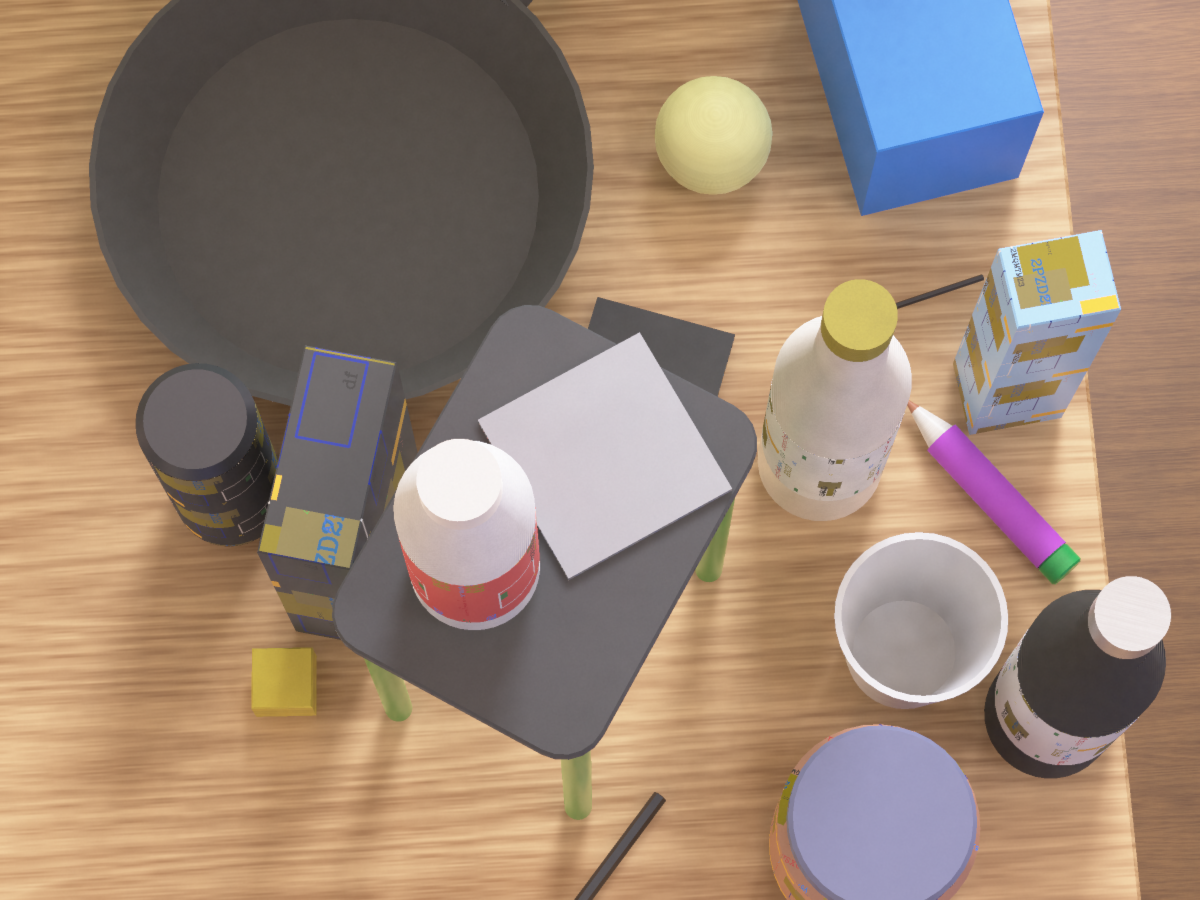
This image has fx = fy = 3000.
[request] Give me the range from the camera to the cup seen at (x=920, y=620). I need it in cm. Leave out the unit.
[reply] 141
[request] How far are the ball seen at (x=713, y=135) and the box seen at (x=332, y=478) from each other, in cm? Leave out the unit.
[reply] 28
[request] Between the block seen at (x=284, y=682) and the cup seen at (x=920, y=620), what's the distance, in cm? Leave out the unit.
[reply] 30
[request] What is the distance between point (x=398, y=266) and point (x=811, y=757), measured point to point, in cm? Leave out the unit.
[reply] 33
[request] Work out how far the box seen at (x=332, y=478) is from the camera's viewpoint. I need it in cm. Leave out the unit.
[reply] 126
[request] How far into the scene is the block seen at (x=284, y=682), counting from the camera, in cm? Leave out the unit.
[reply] 139
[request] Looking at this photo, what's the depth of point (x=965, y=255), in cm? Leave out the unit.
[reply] 146
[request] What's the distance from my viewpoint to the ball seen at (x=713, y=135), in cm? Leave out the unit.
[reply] 142
